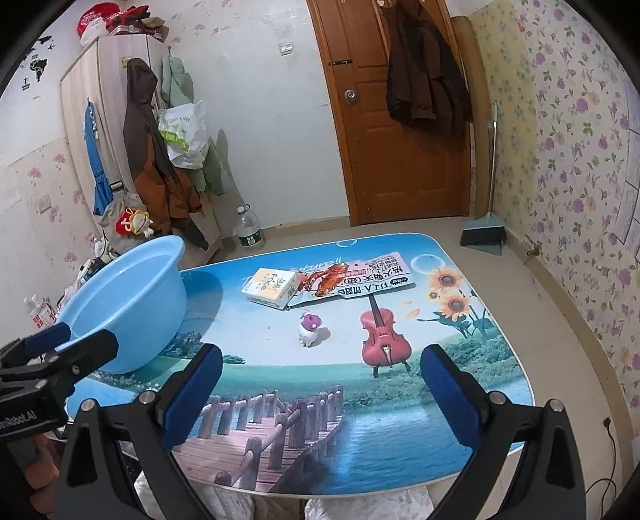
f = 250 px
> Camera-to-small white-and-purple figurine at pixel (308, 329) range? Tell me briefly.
About 226 mm.
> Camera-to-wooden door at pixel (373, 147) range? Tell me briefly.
About 1379 mm.
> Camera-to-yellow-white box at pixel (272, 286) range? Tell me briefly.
About 293 mm.
